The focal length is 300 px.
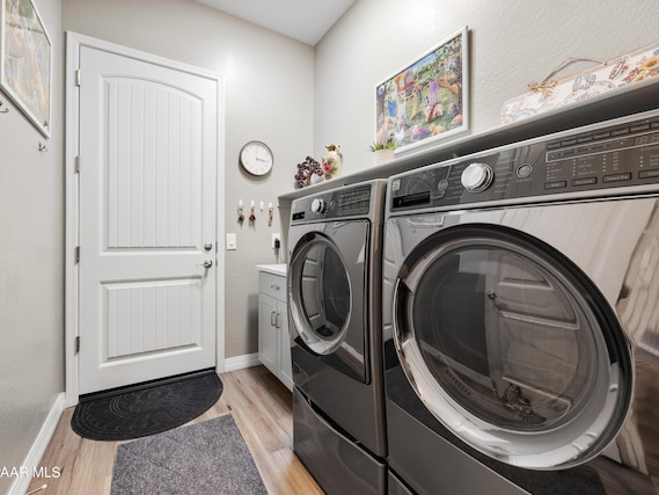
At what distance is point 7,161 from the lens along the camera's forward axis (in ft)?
3.52

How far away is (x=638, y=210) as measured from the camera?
0.50m

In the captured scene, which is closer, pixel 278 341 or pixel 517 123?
pixel 517 123

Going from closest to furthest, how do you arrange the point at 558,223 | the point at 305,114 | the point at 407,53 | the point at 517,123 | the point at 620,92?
the point at 558,223 < the point at 620,92 < the point at 517,123 < the point at 407,53 < the point at 305,114

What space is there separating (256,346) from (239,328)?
0.21m

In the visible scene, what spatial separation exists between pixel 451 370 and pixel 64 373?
2212 mm

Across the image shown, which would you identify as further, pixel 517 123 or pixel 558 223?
pixel 517 123

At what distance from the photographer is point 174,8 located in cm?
214

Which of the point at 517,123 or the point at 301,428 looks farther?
the point at 301,428

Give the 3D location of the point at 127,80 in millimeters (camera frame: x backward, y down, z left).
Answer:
(-1972, -1114, 1350)

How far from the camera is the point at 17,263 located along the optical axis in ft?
3.79

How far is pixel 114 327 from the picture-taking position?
193cm

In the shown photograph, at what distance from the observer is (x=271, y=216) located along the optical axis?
252 centimetres

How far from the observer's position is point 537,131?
3.43 feet

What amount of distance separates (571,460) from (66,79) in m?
2.76

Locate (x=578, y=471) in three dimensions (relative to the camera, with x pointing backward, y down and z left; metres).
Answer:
(-0.57, 0.40, -0.44)

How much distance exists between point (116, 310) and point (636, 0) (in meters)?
2.84

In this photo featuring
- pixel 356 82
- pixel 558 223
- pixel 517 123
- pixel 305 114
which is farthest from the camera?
pixel 305 114

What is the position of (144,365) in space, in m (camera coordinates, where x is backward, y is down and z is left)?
(-2.02, 0.81, 1.27)

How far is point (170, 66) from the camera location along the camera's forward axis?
211 centimetres

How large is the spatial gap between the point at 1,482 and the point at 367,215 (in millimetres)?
1552

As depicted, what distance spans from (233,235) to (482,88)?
183cm

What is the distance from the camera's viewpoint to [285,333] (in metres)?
1.86
